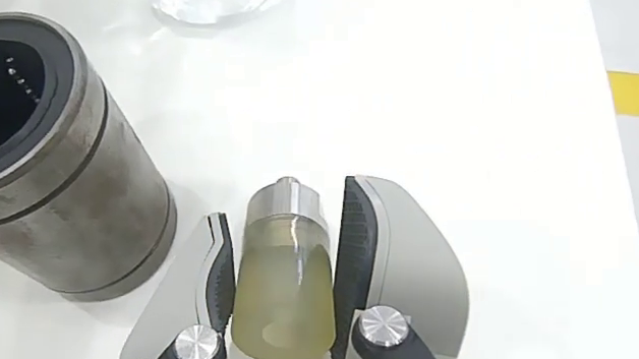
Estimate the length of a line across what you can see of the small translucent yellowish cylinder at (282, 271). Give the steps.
Actual size ≈ 2.1 cm
Edge pixels: (239, 271), (332, 271)
Size in the image = 332 - 239 = 93 px
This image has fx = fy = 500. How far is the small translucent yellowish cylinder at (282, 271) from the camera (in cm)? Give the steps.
Depth = focal length * actual size / size in the image = 500 * 2.1 / 93 = 11.3 cm
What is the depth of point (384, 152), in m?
0.174
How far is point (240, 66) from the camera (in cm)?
20.0
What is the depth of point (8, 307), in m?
0.161
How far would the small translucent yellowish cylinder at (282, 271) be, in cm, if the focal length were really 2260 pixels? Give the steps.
Depth = focal length * actual size / size in the image = 2260 * 2.1 / 93 = 51.0 cm
